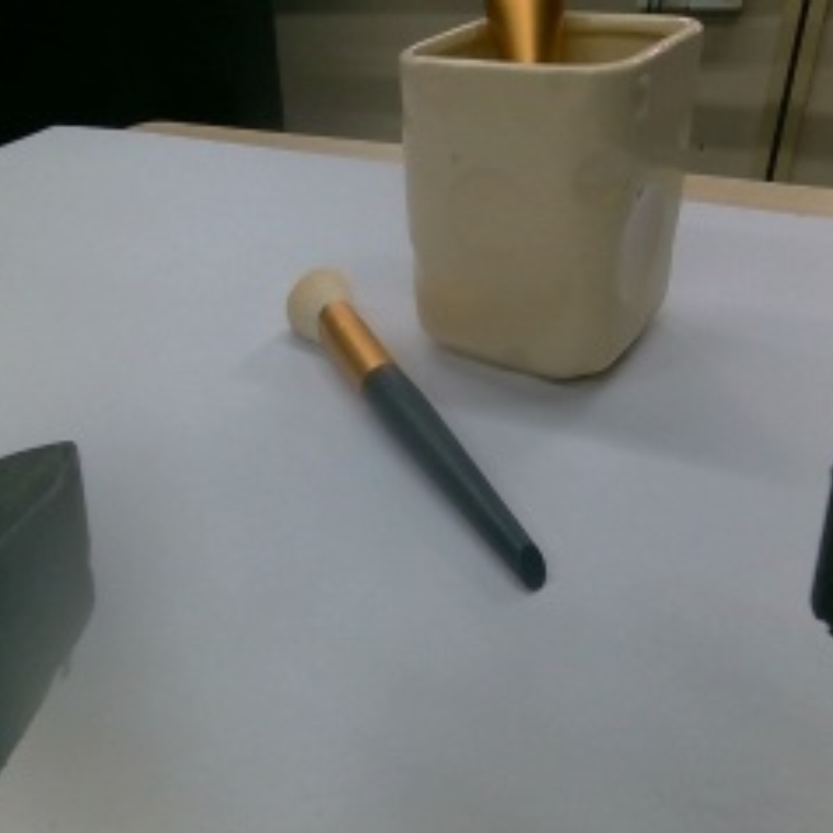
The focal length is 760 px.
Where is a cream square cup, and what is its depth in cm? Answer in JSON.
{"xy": [551, 183], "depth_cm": 22.9}
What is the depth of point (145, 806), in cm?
16.4
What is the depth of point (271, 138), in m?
0.653
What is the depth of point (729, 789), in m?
0.155
